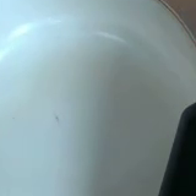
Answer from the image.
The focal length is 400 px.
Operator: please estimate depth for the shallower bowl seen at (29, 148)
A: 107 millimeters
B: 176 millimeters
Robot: B: 176 millimeters
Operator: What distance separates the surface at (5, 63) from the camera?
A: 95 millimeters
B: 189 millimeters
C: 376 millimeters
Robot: B: 189 millimeters
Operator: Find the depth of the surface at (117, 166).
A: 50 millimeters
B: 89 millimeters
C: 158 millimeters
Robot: C: 158 millimeters
